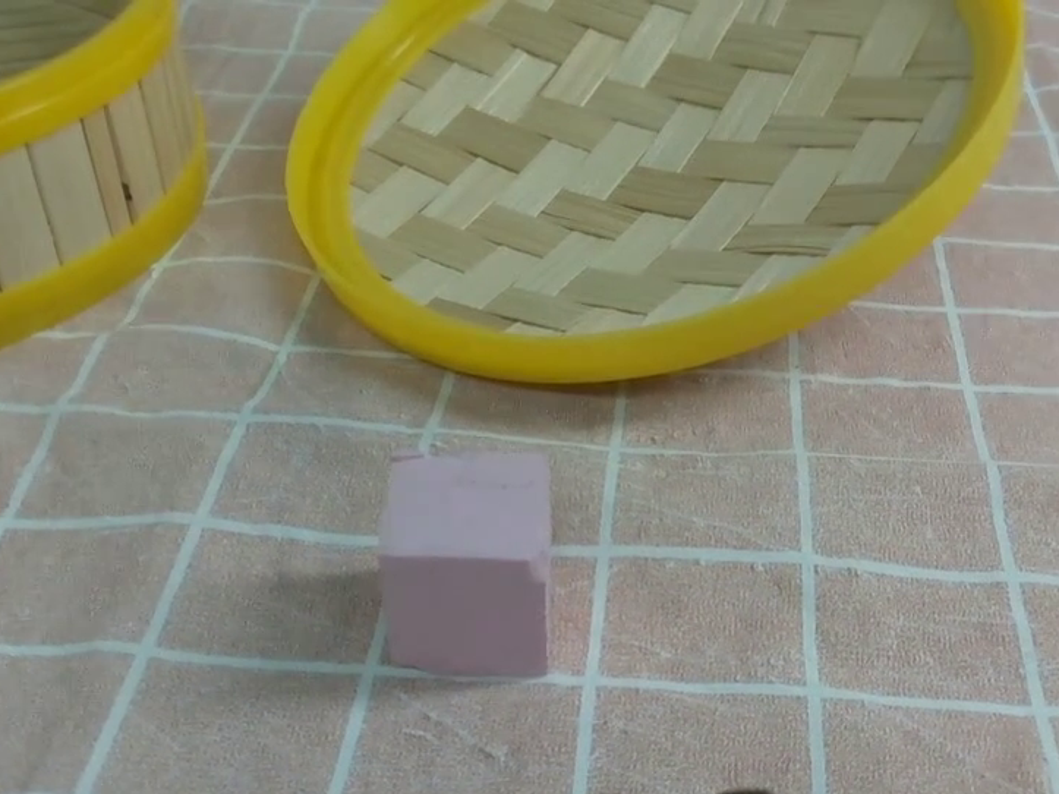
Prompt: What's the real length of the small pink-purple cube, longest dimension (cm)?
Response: Approx. 4.7 centimetres.

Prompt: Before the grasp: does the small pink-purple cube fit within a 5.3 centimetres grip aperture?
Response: Yep.

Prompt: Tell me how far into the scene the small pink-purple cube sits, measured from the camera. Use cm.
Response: Approx. 26.2 centimetres.

